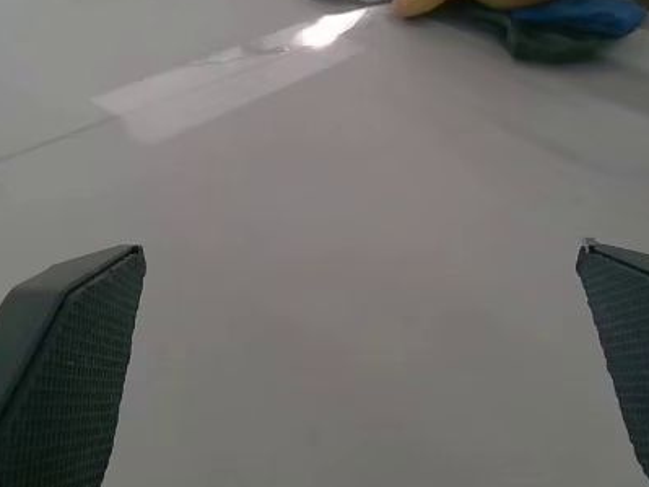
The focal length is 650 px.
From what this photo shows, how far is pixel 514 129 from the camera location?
0.336 meters

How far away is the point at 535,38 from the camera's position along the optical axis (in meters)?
0.405

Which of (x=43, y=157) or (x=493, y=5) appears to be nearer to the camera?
(x=43, y=157)

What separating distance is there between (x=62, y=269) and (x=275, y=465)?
111 millimetres

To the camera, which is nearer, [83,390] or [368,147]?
[83,390]

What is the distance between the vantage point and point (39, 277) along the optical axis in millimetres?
82

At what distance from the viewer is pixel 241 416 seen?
190mm

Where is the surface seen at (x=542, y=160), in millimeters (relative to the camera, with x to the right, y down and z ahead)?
(106, -40, 314)

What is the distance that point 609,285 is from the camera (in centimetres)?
9.8

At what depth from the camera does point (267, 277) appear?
23.8cm

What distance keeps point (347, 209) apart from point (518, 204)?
0.248 feet

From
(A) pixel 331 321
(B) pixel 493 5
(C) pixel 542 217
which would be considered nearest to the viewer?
(A) pixel 331 321

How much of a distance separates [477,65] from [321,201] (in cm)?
17.7

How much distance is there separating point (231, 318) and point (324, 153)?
4.54 inches

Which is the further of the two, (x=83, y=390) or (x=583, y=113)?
(x=583, y=113)

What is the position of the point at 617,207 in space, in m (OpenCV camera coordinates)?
(0.130, -0.016, 0.286)

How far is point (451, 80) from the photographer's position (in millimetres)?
377

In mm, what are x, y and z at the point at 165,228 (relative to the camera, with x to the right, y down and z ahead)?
(-64, -6, 257)

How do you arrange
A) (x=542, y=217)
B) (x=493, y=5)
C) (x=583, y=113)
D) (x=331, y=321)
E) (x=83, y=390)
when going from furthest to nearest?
(x=493, y=5), (x=583, y=113), (x=542, y=217), (x=331, y=321), (x=83, y=390)

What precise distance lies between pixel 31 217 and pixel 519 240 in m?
0.199

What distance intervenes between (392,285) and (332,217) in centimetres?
4.5

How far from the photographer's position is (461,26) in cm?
44.4

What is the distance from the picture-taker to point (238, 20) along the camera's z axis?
437 mm
